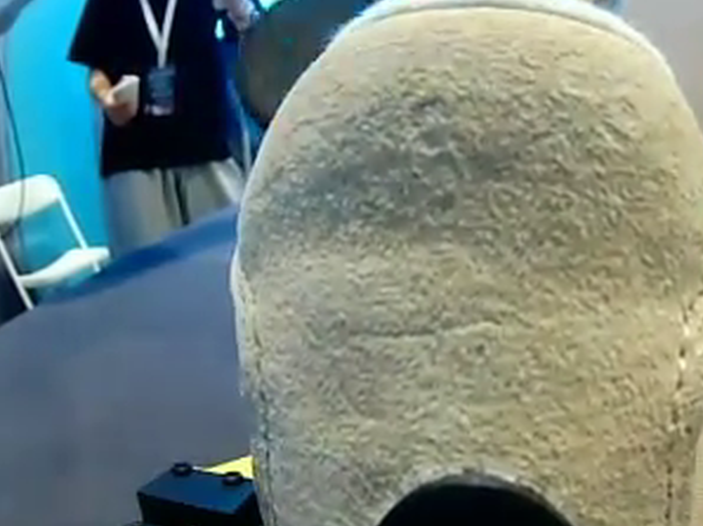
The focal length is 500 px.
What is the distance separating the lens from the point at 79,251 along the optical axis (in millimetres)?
1956

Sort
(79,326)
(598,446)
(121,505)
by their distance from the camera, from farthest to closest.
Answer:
1. (79,326)
2. (121,505)
3. (598,446)

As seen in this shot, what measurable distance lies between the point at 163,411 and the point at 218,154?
3.876 ft

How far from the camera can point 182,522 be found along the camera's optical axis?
7.9 centimetres

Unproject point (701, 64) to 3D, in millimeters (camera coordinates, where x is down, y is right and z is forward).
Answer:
(-732, 1188, 1332)

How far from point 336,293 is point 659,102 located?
4.8 centimetres

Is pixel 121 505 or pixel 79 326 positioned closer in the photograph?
pixel 121 505

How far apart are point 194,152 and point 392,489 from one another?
1299mm

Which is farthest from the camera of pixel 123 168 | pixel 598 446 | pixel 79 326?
pixel 123 168

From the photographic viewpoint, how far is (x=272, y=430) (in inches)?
2.70

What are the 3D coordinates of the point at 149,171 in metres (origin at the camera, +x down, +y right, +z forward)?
(-0.226, -0.531, 1.192)

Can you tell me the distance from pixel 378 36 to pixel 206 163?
4.255 ft

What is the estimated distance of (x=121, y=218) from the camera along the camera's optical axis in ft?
4.00

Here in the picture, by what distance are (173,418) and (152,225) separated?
1.14 metres

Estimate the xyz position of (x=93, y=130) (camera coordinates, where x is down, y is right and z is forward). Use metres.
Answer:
(-0.651, -1.391, 2.280)

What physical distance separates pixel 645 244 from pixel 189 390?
0.677 feet

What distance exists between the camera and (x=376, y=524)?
58 mm

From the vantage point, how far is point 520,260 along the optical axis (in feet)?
0.18

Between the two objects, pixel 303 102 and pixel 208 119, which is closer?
pixel 303 102

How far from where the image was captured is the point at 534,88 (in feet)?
0.17

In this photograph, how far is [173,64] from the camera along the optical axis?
1129mm

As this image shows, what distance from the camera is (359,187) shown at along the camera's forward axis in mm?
62
